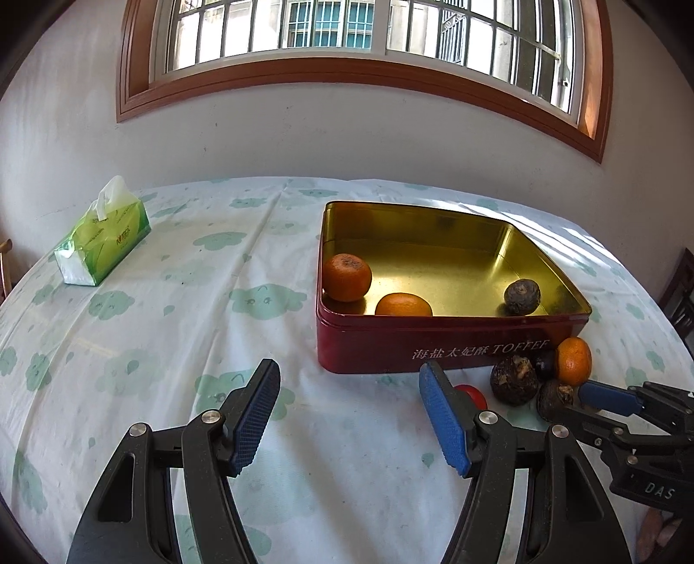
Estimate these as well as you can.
Query: In this photo, does the spot at pixel (179,141) lie less than 0.2 m from the point the shot was taken from?
Result: no
Query: In this photo, does the spot at pixel (323,451) lie less than 0.08 m from the point the shot was taken from?
Result: no
Query: In this photo, does the spot at pixel (382,119) lie less than 0.24 m from the point the shot was taken from?
Result: no
Query: In this photo, does the spot at pixel (567,249) lie less than 0.9 m from the point the shot was taken from?
Result: yes
Query: In this photo, does the spot at pixel (417,146) lie less than 1.3 m from the point the shot was taken from?
Result: yes
Query: In this photo, does the spot at pixel (554,198) lie less than 0.37 m from the point the shot was taken from?
Result: no
